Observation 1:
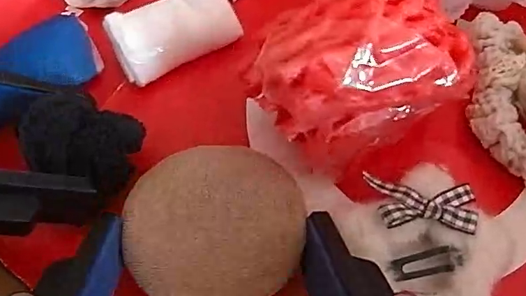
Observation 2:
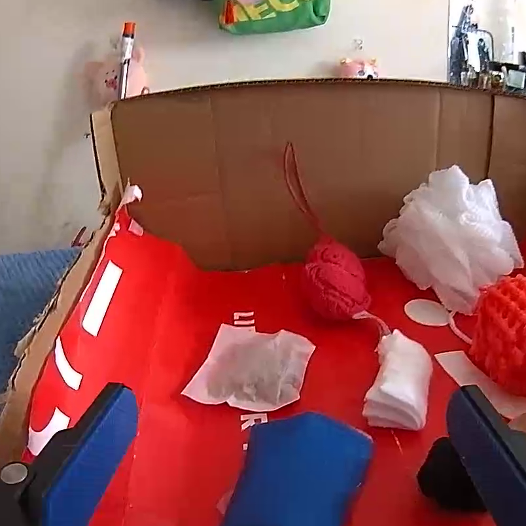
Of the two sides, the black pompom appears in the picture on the right.
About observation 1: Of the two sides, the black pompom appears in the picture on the left.
